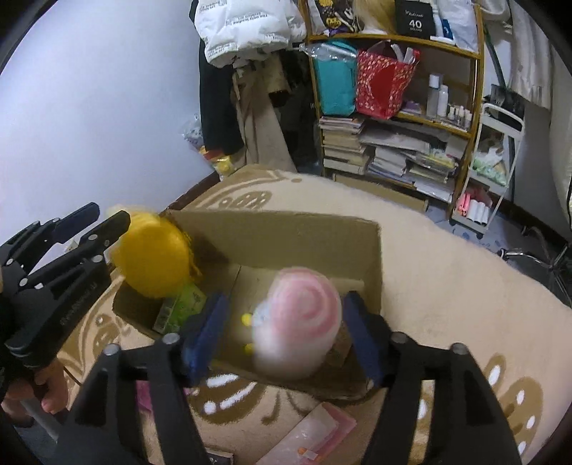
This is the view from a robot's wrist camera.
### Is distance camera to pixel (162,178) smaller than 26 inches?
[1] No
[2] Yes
[1] No

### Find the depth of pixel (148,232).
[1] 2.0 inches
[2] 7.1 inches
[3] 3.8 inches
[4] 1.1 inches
[2] 7.1 inches

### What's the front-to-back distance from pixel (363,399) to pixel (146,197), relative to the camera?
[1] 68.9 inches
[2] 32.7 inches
[2] 32.7 inches

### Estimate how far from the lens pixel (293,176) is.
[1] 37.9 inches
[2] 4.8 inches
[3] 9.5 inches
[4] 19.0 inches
[4] 19.0 inches

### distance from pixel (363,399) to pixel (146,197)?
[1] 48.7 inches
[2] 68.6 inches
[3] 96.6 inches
[1] 48.7 inches

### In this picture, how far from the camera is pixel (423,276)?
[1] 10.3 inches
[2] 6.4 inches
[1] 10.3 inches

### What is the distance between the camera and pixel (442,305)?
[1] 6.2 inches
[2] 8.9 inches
[2] 8.9 inches

